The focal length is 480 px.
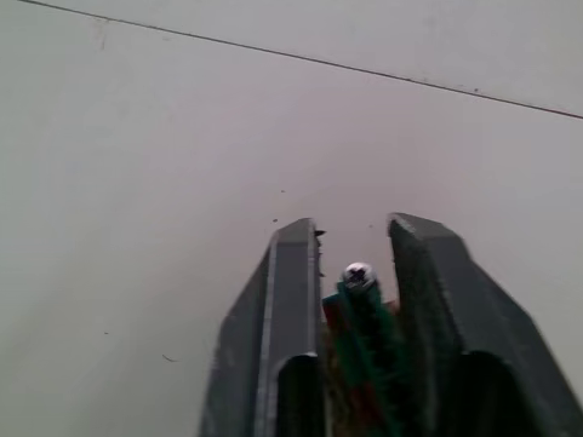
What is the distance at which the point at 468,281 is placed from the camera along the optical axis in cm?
7.1

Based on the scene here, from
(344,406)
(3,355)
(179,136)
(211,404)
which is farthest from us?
(179,136)

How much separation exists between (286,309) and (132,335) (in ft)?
0.180

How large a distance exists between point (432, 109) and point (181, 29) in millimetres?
101

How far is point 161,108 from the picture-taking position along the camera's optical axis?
156 mm

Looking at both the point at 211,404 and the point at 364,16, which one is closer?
the point at 211,404

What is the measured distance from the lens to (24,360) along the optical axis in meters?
0.109

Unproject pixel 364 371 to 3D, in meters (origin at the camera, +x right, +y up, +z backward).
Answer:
(0.014, -0.029, -0.090)

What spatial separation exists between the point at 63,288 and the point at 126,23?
4.56 inches

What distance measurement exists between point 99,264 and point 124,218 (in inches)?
0.58

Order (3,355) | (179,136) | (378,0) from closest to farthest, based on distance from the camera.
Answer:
(3,355), (179,136), (378,0)

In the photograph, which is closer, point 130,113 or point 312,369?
point 312,369

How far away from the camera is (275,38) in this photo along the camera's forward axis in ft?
0.569

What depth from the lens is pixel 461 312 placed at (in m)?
0.066

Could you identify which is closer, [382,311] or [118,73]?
[382,311]

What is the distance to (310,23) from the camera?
0.579 ft

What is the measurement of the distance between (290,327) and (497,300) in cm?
3.1

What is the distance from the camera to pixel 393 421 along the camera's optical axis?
0.274 feet

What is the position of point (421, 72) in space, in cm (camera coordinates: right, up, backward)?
(4.3, 4.9, -15.6)

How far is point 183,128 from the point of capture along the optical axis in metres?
0.149

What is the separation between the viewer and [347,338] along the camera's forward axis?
0.306 ft

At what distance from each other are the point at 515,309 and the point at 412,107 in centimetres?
9.3

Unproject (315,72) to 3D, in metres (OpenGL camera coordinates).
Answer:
(0.008, 0.050, -0.160)
